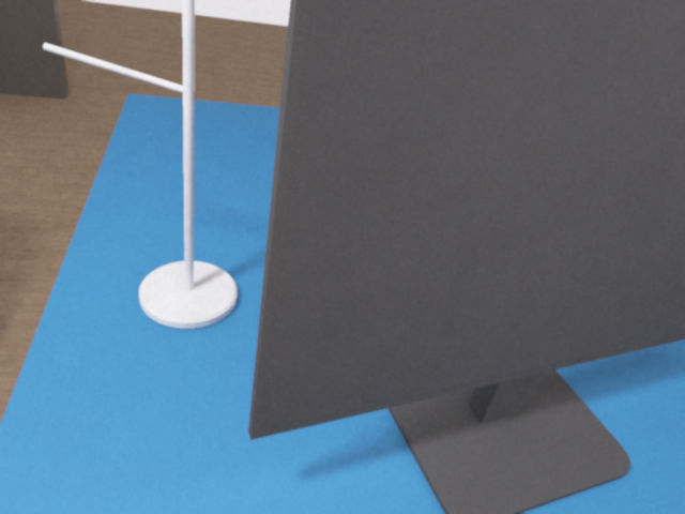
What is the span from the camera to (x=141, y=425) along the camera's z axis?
516 millimetres

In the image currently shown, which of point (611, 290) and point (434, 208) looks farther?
point (611, 290)

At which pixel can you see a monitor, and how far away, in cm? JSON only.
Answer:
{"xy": [473, 230], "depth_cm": 37.1}

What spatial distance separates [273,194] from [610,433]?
0.482 metres

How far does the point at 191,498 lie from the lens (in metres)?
0.468

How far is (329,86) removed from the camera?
0.269 meters

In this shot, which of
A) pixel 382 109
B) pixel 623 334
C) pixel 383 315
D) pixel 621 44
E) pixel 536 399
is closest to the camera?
pixel 382 109

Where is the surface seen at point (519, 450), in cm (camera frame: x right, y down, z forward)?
(17.5, 19.1, 55.0)

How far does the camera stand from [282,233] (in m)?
0.313

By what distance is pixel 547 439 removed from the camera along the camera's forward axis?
567 mm

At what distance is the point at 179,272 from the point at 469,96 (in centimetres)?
47.2

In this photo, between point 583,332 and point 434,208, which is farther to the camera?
point 583,332

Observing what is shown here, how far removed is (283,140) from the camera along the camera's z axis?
10.95 inches

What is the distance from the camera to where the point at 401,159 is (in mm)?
312

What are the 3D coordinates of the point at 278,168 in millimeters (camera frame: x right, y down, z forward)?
(-33, -46, 287)

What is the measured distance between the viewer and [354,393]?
0.434 m

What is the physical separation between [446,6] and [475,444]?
0.422m

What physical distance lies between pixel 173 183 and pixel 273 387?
22.06 inches
